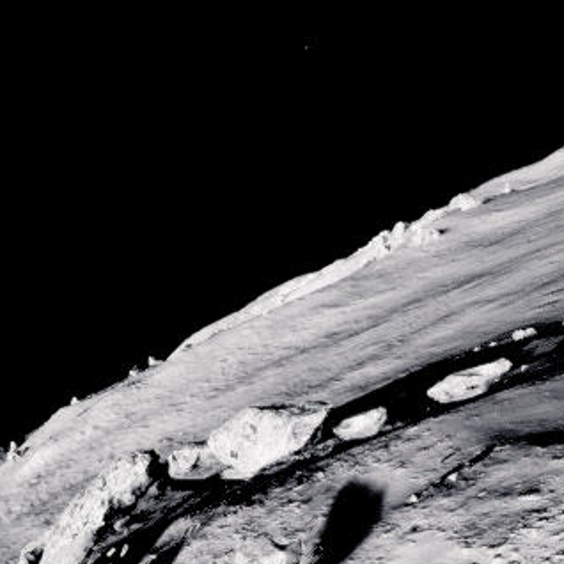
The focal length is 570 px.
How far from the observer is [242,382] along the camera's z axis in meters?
58.5

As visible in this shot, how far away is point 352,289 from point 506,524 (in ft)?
251

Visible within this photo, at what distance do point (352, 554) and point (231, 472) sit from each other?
390cm

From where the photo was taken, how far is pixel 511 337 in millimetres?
26963

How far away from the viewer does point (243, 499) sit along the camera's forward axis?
657cm

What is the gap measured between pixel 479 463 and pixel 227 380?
59.1 meters

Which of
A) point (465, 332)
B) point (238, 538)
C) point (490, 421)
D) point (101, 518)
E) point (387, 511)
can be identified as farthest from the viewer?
point (465, 332)

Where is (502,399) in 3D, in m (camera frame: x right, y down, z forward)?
(2.02, 1.17, 5.75)

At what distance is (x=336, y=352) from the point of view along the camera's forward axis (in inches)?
2009

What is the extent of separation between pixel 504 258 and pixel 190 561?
190ft

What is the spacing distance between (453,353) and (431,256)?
5333 centimetres

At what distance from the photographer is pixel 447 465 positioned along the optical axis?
189 inches

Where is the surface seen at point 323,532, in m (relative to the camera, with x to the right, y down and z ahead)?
(0.34, 2.18, 4.79)

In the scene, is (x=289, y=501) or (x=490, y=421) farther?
(x=289, y=501)

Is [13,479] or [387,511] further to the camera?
[13,479]

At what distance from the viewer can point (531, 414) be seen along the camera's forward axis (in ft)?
16.7

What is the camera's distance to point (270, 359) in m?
62.7

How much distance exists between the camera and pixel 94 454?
6035cm

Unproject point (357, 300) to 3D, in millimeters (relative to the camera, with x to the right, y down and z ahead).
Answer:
(8680, 2926, 73558)

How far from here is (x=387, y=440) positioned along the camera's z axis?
234 inches

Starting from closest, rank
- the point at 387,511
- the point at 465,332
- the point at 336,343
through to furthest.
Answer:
1. the point at 387,511
2. the point at 465,332
3. the point at 336,343

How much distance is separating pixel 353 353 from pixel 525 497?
43317 mm

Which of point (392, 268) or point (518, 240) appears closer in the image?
point (518, 240)
